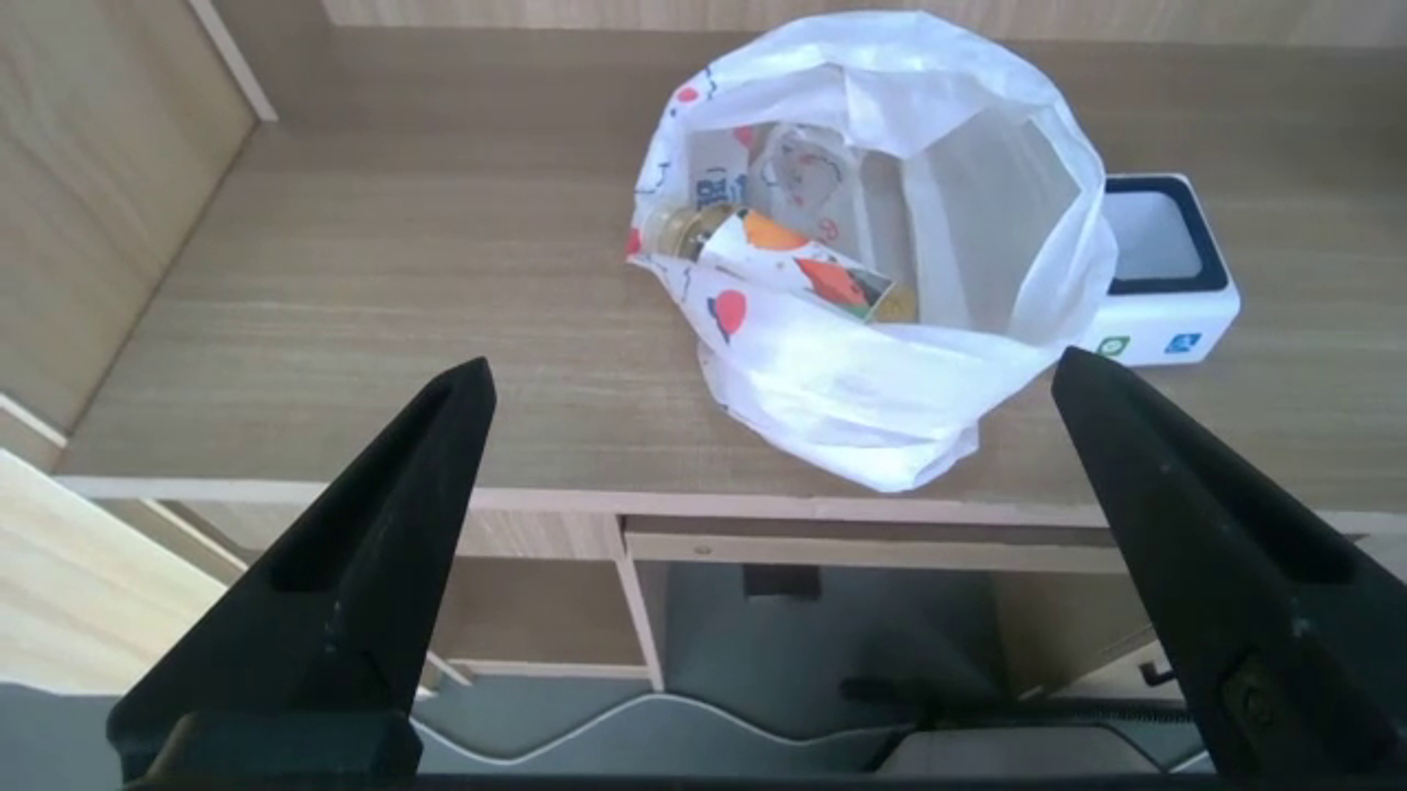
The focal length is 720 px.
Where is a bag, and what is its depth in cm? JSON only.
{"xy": [871, 128], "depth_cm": 51.3}
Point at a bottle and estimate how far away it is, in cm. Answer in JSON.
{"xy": [719, 234], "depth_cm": 43.9}
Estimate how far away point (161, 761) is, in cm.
6.2
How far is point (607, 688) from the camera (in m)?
1.024
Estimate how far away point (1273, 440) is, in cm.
44.6
